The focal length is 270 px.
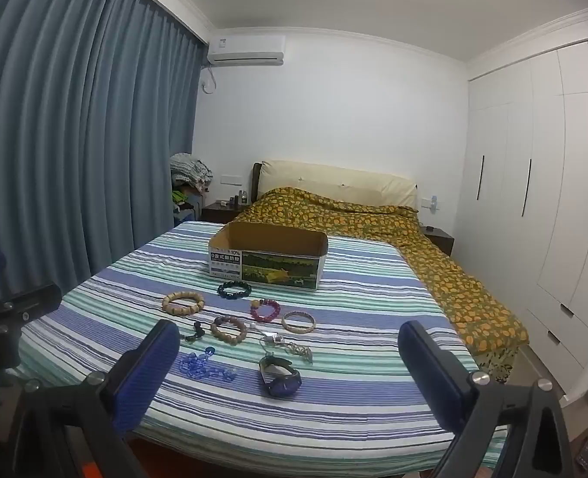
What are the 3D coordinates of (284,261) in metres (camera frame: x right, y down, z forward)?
(-0.023, 0.052, 0.616)

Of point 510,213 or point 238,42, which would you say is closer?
point 510,213

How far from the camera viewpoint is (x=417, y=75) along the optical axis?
2343mm

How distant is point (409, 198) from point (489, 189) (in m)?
0.892

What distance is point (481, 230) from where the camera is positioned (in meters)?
2.195

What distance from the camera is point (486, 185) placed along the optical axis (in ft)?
7.010

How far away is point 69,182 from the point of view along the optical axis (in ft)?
3.602

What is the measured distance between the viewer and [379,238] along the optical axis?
2156 millimetres

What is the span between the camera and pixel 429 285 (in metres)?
1.341

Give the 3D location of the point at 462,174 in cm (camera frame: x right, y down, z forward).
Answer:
(200.2, -76.3, 262.2)

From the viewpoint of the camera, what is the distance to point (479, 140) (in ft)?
7.286

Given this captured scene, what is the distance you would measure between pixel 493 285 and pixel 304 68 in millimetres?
2861

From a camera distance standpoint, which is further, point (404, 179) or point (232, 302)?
point (404, 179)

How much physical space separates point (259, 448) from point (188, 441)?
0.088 meters

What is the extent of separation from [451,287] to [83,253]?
2222mm

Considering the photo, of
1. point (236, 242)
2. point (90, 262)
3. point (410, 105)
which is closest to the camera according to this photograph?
point (236, 242)

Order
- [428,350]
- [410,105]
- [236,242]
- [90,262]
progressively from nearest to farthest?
1. [428,350]
2. [236,242]
3. [90,262]
4. [410,105]

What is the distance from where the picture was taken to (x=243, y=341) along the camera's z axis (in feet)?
1.405

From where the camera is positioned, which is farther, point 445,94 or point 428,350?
point 445,94

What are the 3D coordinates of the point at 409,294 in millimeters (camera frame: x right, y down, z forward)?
(300, 143, 632)

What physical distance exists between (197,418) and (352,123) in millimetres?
2817

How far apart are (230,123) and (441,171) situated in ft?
7.991

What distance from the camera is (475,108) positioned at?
223.4 cm
